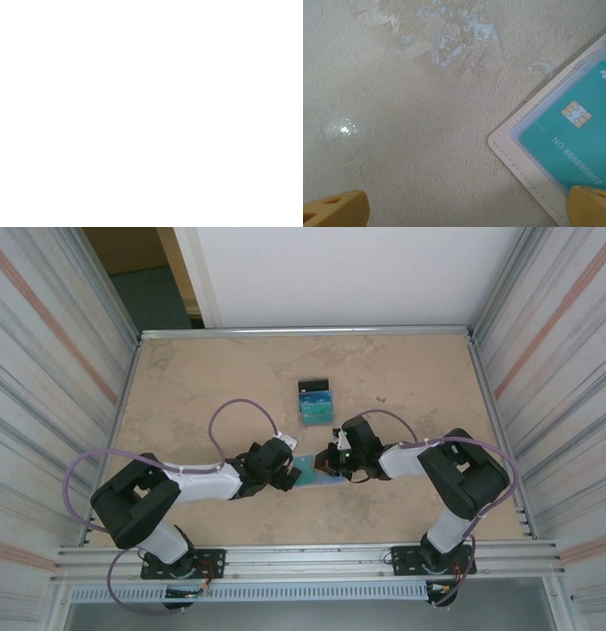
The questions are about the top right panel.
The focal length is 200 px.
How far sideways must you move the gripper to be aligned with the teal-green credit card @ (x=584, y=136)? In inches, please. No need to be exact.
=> 2 inches right
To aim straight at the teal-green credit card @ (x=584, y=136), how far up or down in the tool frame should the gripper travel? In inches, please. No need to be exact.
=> 1 inch up
